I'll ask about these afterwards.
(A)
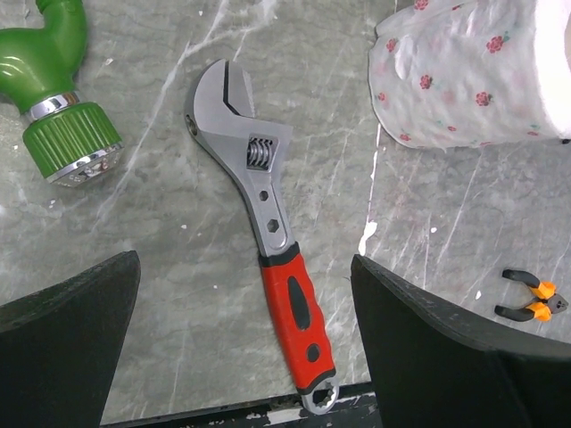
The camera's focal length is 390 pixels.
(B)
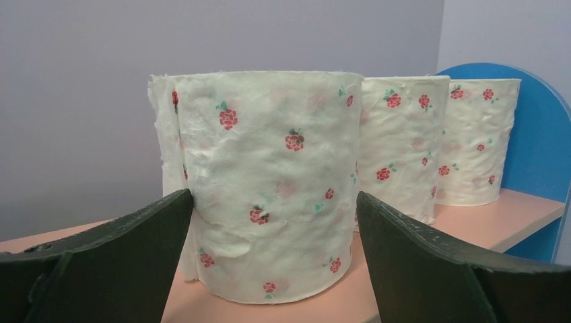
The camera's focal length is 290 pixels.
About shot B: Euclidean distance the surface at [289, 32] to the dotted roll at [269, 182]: 31.1 cm.
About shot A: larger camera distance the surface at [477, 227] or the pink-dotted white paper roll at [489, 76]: The surface at [477, 227].
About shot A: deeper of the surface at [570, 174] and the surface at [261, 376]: The surface at [570, 174].
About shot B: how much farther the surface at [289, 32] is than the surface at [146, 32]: 9.1 cm.
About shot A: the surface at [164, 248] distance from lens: 22.3 cm.
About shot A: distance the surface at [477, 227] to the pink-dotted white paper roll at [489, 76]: 20.6 cm.
